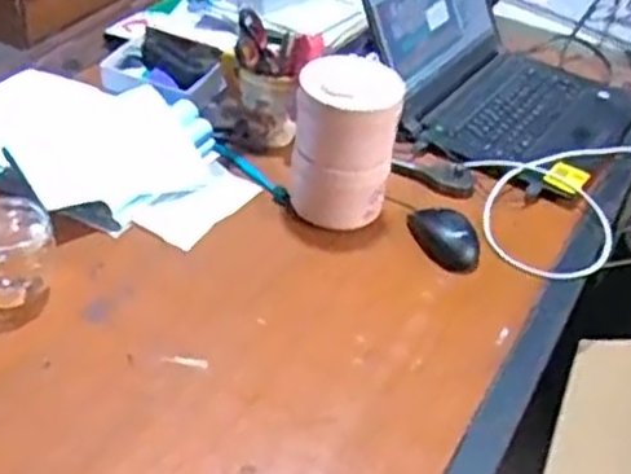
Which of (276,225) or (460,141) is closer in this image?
(276,225)

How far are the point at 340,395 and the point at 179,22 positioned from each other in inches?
32.37

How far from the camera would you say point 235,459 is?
0.745 m

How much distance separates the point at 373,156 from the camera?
3.187ft

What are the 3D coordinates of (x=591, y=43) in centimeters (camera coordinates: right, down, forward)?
(49.9, -34.9, 151.8)

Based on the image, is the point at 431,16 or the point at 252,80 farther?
the point at 431,16

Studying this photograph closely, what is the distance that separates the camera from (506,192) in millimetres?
1138

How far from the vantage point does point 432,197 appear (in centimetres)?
107.8

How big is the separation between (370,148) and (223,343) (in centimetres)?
27.6

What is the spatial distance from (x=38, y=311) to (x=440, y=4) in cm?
80.2

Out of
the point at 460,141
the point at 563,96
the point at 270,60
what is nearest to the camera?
the point at 270,60

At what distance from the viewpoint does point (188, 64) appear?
1196 millimetres

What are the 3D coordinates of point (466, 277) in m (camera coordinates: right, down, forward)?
(0.178, 0.048, 0.994)

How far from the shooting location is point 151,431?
2.570 ft

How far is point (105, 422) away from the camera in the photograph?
0.787 m

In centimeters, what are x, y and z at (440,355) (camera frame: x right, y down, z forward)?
(12.5, 11.8, 84.4)

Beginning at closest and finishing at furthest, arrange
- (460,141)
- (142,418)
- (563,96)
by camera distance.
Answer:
(142,418), (460,141), (563,96)

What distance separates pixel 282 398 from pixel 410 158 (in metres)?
0.450

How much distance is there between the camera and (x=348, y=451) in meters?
0.759

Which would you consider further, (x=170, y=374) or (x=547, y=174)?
(x=547, y=174)

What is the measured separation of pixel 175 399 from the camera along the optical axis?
2.689 feet

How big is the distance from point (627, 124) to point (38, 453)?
1.014 meters

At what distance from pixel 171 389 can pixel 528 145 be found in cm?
66.8
